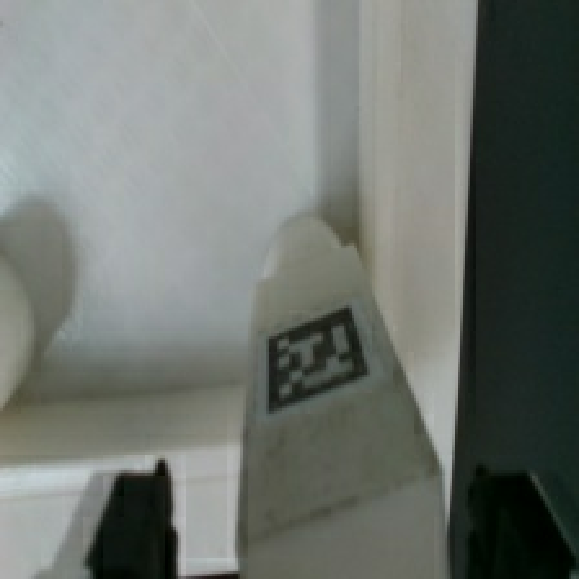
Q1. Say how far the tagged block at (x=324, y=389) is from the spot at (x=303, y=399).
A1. About 4 millimetres, straight-line.

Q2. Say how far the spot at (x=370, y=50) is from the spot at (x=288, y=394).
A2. About 70 millimetres, straight-line.

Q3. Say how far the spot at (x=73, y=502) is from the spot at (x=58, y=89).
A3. About 78 millimetres, straight-line.

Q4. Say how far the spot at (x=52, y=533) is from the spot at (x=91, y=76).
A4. About 88 millimetres, straight-line.

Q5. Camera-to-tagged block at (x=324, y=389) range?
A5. Looks like 79 millimetres.

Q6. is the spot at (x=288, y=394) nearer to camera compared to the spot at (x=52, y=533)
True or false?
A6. True.

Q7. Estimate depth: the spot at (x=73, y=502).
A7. Looks like 138 millimetres.

